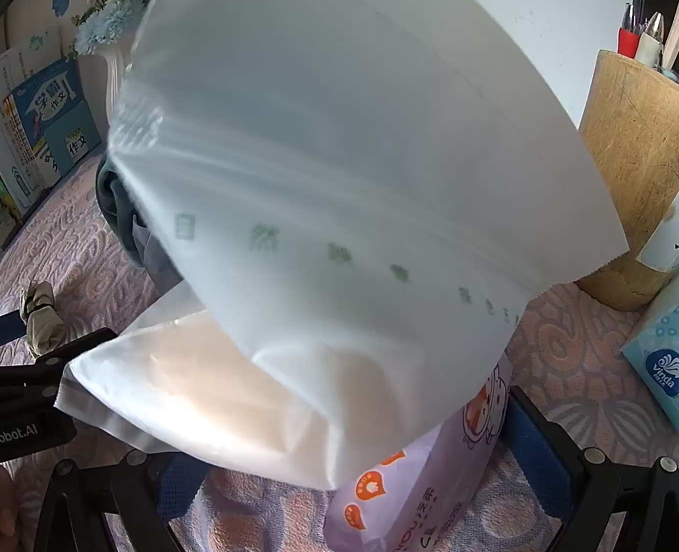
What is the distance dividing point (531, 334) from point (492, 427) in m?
0.059

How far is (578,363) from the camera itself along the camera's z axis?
0.104 m

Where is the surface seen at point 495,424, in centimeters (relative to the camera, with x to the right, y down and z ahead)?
(4.8, 4.6, 8.0)

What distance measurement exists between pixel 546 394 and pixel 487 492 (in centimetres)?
4.7

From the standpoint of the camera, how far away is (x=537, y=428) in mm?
70

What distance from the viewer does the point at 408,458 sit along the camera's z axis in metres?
0.060

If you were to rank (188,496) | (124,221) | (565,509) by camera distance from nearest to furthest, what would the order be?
(565,509), (188,496), (124,221)

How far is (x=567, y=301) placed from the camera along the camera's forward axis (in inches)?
4.93

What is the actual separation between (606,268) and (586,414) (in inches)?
2.91

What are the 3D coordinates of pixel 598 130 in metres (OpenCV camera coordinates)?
(0.117, -0.071, 0.093)

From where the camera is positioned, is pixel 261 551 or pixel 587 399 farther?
pixel 587 399

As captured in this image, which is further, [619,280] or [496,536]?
[619,280]

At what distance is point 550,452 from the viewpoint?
60 millimetres

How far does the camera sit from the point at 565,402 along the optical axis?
0.310ft

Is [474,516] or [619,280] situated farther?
[619,280]

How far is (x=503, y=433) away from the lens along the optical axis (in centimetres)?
8.9

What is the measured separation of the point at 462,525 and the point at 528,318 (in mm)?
94

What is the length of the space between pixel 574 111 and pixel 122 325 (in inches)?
20.16

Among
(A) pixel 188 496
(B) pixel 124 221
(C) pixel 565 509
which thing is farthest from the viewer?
(B) pixel 124 221

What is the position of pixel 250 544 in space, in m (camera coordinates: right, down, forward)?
(-0.033, 0.090, 0.073)

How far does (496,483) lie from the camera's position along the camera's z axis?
0.081 metres

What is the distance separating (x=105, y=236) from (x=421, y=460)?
247 mm

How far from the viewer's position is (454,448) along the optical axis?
0.064m
